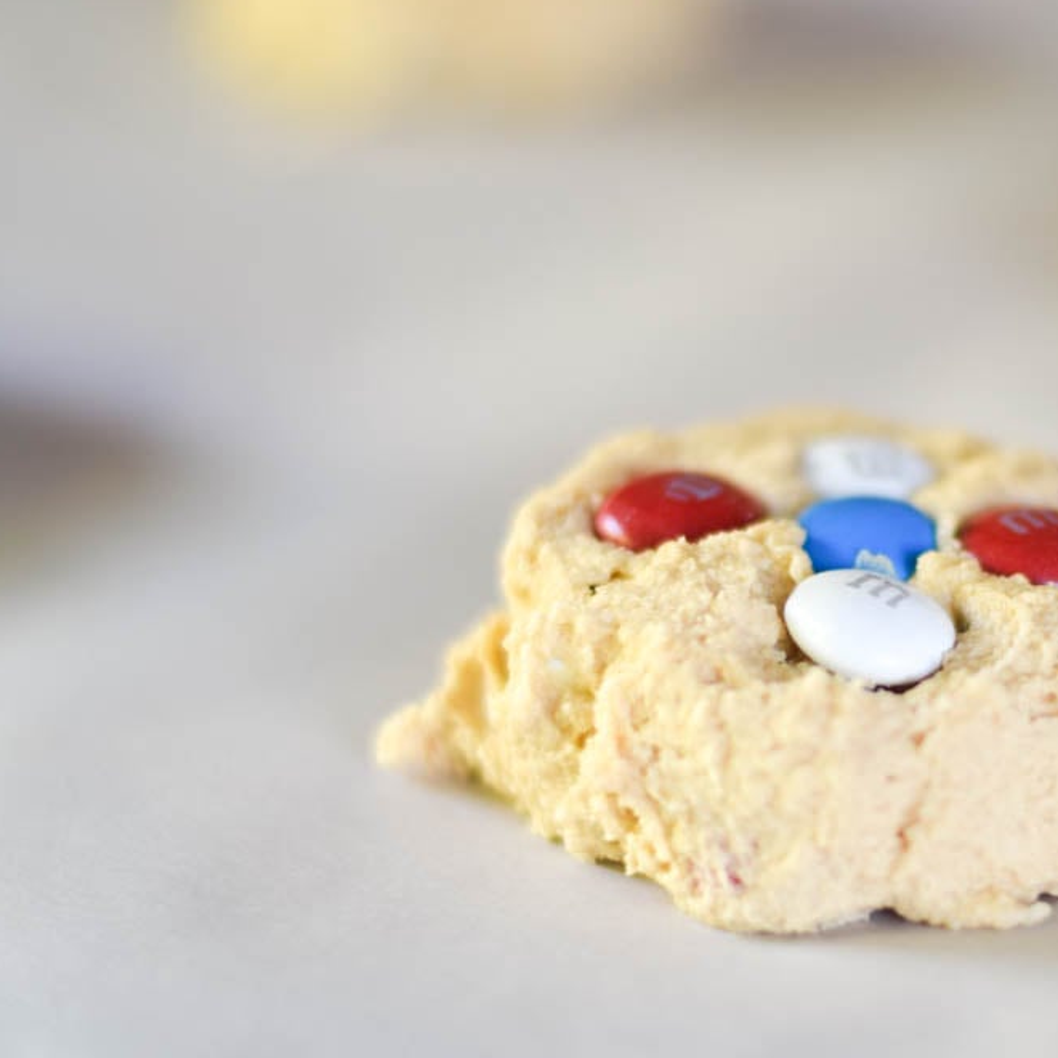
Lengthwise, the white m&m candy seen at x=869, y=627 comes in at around 1.3cm.
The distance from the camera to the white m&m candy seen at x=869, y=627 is 24.8cm.
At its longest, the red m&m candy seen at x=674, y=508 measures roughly 1.3cm.
